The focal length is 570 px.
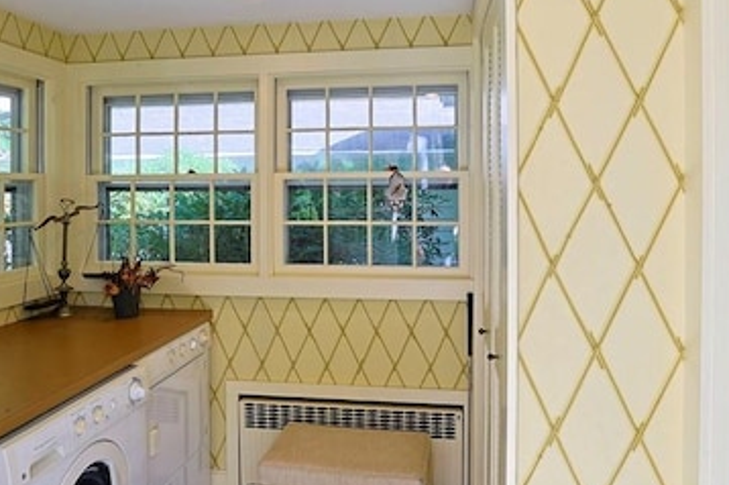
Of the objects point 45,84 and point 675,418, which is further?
point 45,84

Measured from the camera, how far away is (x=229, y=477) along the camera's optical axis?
2877 millimetres

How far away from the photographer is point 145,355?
215 cm

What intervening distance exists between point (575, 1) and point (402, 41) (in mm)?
1560

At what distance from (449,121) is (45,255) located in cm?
205

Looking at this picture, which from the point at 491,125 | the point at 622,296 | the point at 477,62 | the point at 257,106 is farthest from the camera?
the point at 257,106

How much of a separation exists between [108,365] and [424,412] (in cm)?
141

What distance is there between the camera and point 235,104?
2.79 metres

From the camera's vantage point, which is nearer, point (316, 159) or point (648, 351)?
point (648, 351)

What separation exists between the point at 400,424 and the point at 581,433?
5.41 feet

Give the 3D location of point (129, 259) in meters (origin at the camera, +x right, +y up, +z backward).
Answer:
(-1.17, -0.07, -2.81)

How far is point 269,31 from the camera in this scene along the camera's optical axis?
262cm

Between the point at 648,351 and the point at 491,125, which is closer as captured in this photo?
the point at 648,351

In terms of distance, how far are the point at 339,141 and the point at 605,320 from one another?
1847 mm

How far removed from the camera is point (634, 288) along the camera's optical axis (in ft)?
3.68

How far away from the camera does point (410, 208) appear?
274 cm

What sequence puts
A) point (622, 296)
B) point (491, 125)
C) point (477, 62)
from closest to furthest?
point (622, 296) < point (491, 125) < point (477, 62)

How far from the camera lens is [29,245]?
2.67 metres

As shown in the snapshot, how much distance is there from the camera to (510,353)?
119 cm

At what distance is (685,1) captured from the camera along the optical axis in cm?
104

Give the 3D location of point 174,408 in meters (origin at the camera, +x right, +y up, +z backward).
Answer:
(-0.79, -0.67, -2.40)

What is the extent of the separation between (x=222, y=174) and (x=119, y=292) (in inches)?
28.8

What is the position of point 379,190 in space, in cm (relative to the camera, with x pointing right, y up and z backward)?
(7, 26, -276)
